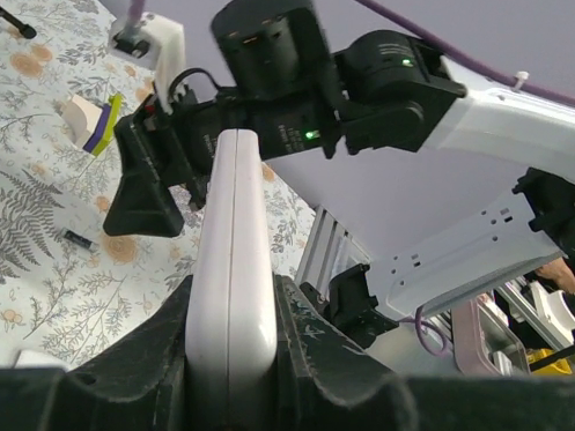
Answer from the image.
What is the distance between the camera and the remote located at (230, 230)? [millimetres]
Estimated at 116 millimetres.

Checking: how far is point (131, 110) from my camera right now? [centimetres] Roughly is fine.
Around 70 centimetres.

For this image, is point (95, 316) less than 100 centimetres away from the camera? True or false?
true

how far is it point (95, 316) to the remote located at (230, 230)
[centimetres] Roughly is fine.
Roughly 42 centimetres in a straight line.

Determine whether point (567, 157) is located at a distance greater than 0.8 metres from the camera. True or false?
false

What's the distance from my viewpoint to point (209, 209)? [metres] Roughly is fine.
The camera is 0.13 metres from point (209, 209).

